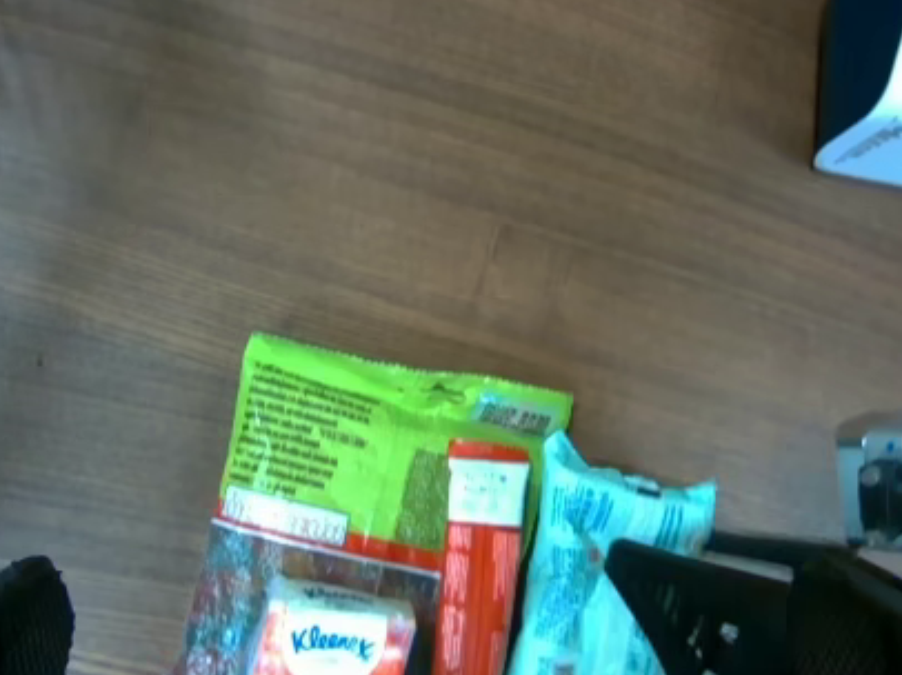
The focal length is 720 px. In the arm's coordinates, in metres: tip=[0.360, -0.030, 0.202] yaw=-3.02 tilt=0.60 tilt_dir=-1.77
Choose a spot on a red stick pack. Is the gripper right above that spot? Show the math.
Red stick pack: at (478, 565)
Where the gripper would land: (324, 479)
Gap right in the picture ≈ 0.060 m
Gap up in the picture ≈ -0.033 m
Picture right, in the arm's axes = (cos(yaw), sin(yaw)) = (cos(-3.02), sin(-3.02)) = (-0.993, -0.121)
Picture up, in the arm's axes = (-sin(yaw), cos(yaw)) = (0.121, -0.993)
Move = gap right × picture right + gap up × picture up = 0.060 × (-0.993, -0.121) + (-0.033) × (0.121, -0.993) = (-0.064, 0.026) m
New position = tip + move = (0.360, -0.030) + (-0.064, 0.026) = (0.296, -0.004) m
Distance to move = √((-0.064)² + 0.026²) = 0.069 m
Lined up (within 0.02 m)? 0.069 ≥ 0.02, so no
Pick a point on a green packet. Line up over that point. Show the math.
Green packet: at (349, 420)
Where the gripper would land: (324, 479)
Gap right in the picture ≈ 0.010 m
Gap up in the picture ≈ 0.023 m
Picture right, in the arm's axes = (cos(yaw), sin(yaw)) = (cos(-3.02), sin(-3.02)) = (-0.993, -0.121)
Picture up, in the arm's axes = (-sin(yaw), cos(yaw)) = (0.121, -0.993)
Move = gap right × picture right + gap up × picture up = 0.010 × (-0.993, -0.121) + 0.023 × (0.121, -0.993) = (-0.007, -0.024) m
New position = tip + move = (0.360, -0.030) + (-0.007, -0.024) = (0.353, -0.054) m
Distance to move = √((-0.007)² + (-0.024)²) = 0.025 m
Lined up before the move (within 0.02 m)? 0.025 ≥ 0.02, so no
